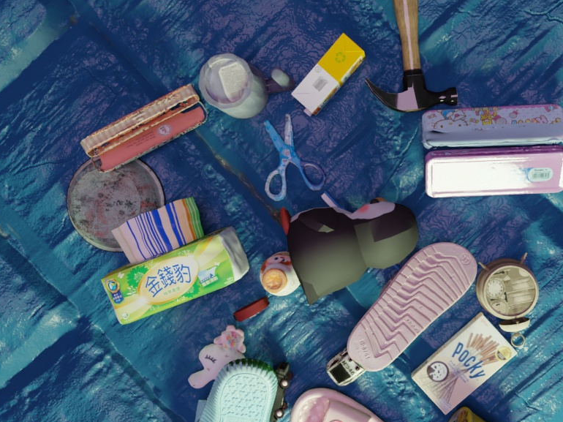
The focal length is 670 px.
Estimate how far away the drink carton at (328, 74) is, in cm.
99.5
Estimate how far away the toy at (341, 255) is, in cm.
96.0
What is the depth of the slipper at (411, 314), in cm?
101.8
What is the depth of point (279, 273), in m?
0.967
